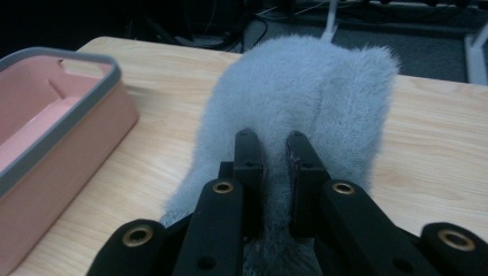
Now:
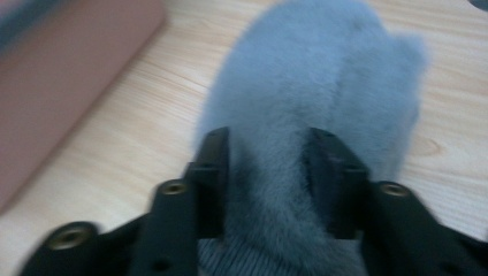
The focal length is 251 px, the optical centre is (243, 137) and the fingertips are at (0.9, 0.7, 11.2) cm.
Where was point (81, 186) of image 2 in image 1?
[73, 247]
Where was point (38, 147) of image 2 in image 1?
[44, 221]
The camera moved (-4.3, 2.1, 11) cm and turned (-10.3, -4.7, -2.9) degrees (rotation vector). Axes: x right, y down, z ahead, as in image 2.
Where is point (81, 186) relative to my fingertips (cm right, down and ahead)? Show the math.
Same point in image 1: (73, 247)
Lens distortion: small
With the camera's turn undone = (73, 247) rotated by (10.3, 4.7, 2.9) degrees = (106, 186)
Parallax in x = 106 - 81 = 25 px
Pixels from centre = 106 - 243 = -137 px
Depth = (focal length · move right - pixels from centre · move ahead) / parallax = (251 · (-4.3) - (-137) · 11) / 25 = (-1079.3 - (-1507)) / 25 = 427.7 / 25 = 17.1 cm
Right of the camera = (x - centre x) · depth / focal length = (81 - 243) · 17.1 / 251 = -11.0 cm
Down from the camera = (y - centre y) · depth / focal length = (186 - 137) · 17.1 / 251 = 3.3 cm
From the fingertips = (right, down, depth) - fingertips = (-11.0, 3.3, 17.1) - (0.9, 0.7, 11.2) = (-11.9, 2.6, 5.9) cm
Between the fingers? no
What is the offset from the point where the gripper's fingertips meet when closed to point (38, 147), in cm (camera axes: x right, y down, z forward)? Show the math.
Same point in image 1: (44, 221)
Lens distortion: small
With the camera's turn undone = (44, 221) rotated by (10.3, 4.7, 2.9) degrees = (80, 161)
Parallax in x = 80 - 38 = 42 px
Pixels from centre = 80 - 243 = -163 px
Depth = (focal length · move right - pixels from centre · move ahead) / parallax = (251 · (-4.3) - (-163) · 11) / 42 = (-1079.3 - (-1793)) / 42 = 713.7 / 42 = 17.0 cm
Right of the camera ≈ -14.1 cm
Down from the camera ≈ 0.7 cm
From the fingertips = (right, down, depth) - fingertips = (-14.1, 0.7, 17.0) - (0.9, 0.7, 11.2) = (-15.0, 0.0, 5.8) cm
Between the fingers? no
